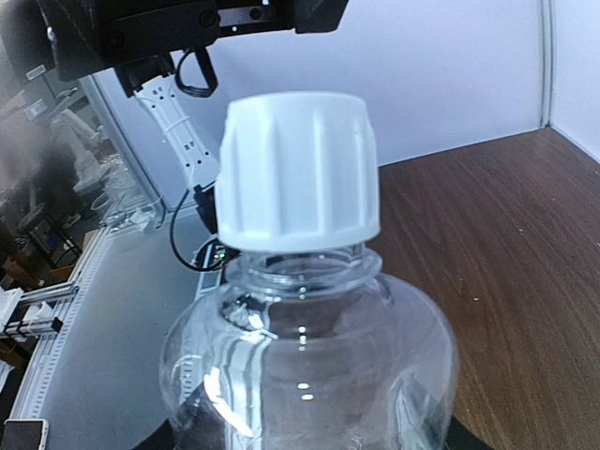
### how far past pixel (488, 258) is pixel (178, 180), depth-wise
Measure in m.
0.314

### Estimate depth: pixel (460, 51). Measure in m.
0.546

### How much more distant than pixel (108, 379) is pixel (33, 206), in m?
1.891

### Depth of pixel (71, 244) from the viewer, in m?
2.185

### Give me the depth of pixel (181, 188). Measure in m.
0.728

